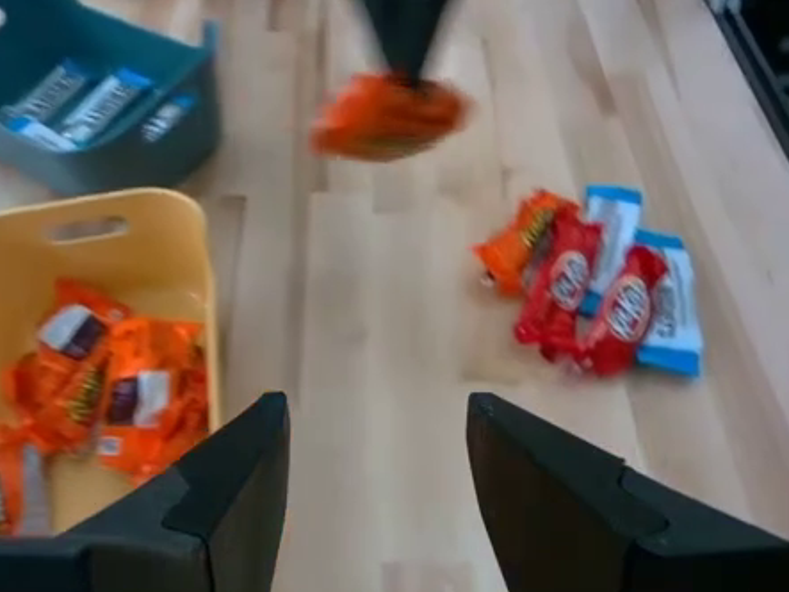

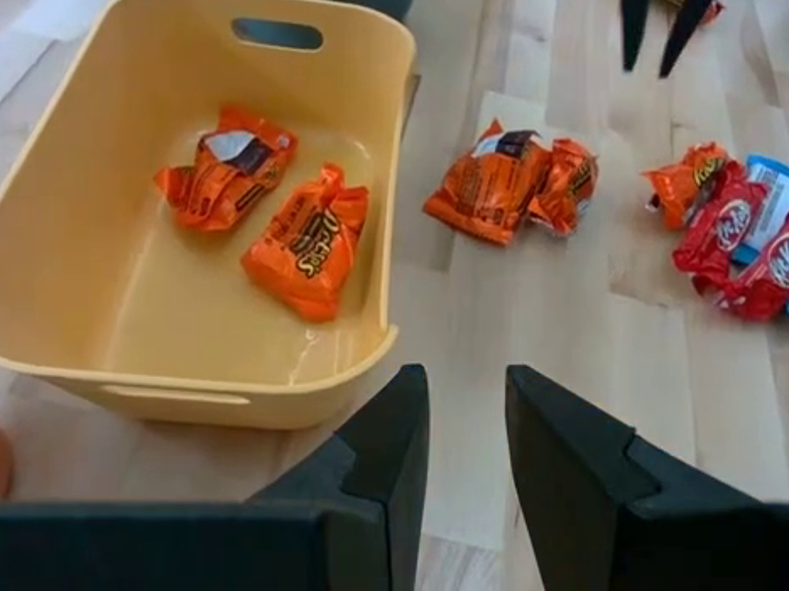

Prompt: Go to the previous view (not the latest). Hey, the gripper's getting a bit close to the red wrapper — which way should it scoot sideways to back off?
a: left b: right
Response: a

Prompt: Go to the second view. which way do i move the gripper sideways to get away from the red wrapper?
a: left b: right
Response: a

